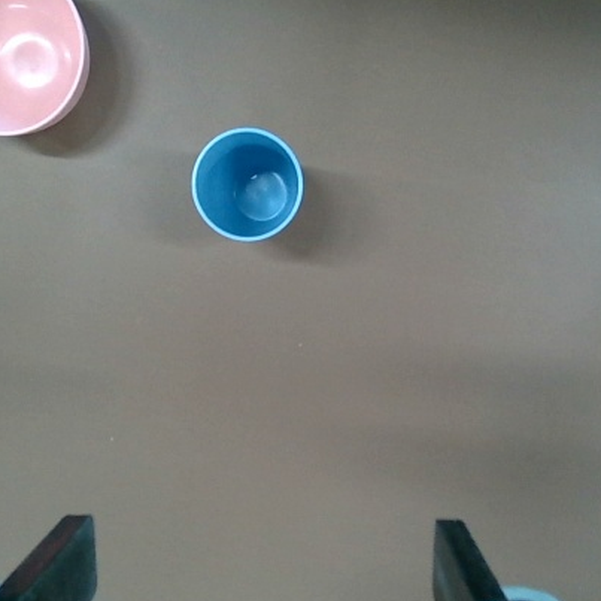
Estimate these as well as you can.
### Give me the range from the camera to the blue cup @ [246, 178].
It's 51.2 centimeters away.

### Determine the left-right offset of the blue cup @ [246, 178] from the fingertips.
Roughly 4.0 centimeters left.

